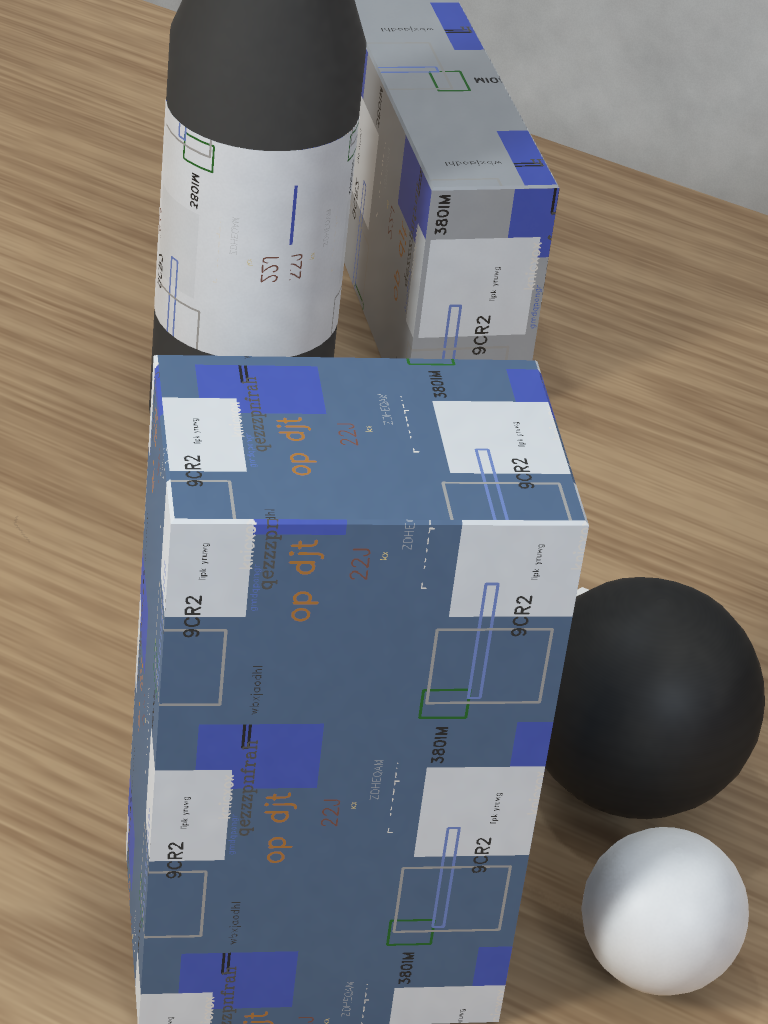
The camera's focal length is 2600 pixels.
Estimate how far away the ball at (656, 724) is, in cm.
71.0
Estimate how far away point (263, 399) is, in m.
0.594
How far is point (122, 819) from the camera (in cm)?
70.9
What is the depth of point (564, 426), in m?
0.886
